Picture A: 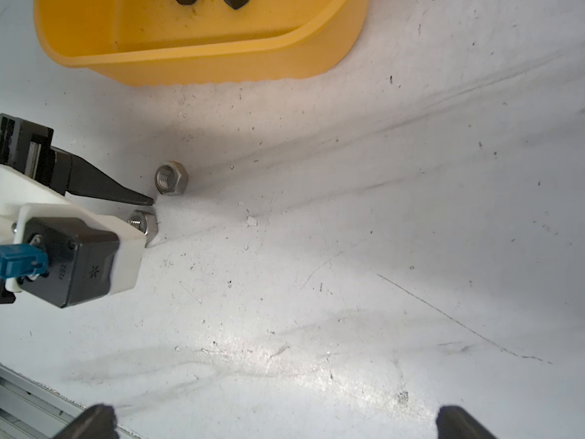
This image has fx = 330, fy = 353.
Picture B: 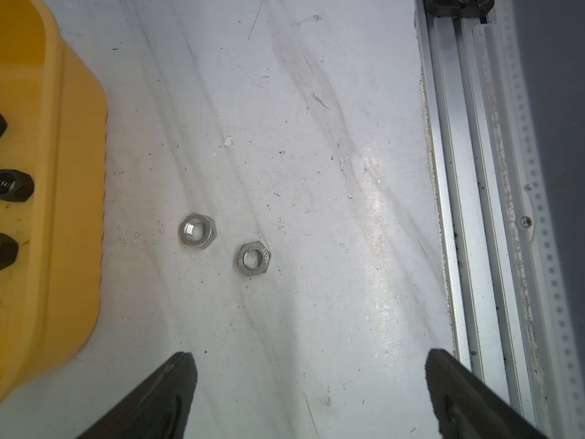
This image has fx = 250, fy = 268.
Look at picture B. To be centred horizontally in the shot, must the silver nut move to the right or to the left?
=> right
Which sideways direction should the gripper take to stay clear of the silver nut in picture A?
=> right
